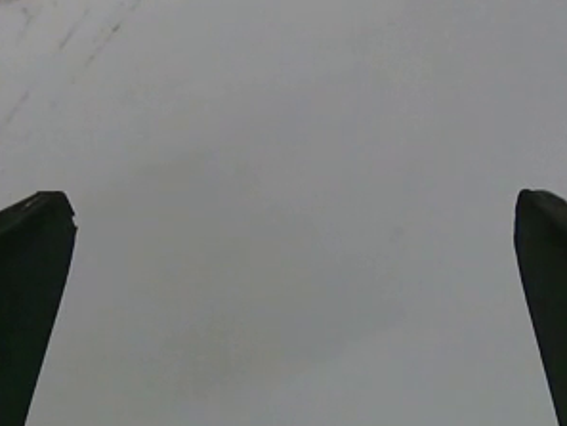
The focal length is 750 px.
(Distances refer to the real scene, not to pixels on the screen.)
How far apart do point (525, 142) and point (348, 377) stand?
146 mm

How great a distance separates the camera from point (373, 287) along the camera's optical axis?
38.0 centimetres

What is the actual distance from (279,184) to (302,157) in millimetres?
20

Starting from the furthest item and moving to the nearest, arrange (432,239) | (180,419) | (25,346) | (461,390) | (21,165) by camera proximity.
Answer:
(21,165) > (180,419) > (432,239) > (461,390) > (25,346)

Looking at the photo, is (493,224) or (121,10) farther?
(121,10)

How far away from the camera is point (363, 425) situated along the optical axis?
14.25 inches

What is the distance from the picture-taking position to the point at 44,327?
0.144 m

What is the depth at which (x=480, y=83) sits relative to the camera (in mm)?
390

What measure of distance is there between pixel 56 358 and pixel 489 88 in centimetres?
28.5

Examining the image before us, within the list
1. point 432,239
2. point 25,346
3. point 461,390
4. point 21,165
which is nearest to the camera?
point 25,346

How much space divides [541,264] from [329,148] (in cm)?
28.5

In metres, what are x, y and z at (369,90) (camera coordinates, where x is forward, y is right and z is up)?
(0.415, 0.049, 0.069)

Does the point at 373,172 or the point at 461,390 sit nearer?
the point at 461,390

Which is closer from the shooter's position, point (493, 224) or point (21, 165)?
point (493, 224)

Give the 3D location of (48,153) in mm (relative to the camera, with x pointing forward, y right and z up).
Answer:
(493, -153, 39)

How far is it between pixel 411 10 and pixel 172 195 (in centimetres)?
17.6

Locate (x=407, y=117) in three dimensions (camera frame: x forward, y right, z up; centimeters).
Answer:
(40.0, 6.8, 5.2)

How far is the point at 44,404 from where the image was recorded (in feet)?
1.429

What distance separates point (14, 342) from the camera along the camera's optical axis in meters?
0.129

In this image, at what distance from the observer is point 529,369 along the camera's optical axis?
34.0 centimetres

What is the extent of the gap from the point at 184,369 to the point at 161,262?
0.062 metres

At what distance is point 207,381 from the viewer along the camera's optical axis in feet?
1.314

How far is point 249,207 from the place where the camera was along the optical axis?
422mm
